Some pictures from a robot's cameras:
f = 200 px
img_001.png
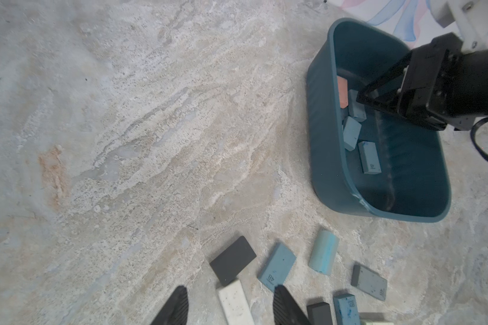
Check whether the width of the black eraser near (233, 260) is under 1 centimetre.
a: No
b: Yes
a

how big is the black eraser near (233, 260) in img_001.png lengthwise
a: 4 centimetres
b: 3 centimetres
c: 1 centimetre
a

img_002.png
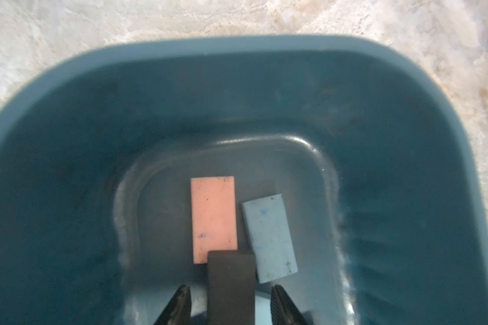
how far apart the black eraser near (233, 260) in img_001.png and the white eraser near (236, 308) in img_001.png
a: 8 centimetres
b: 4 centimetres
b

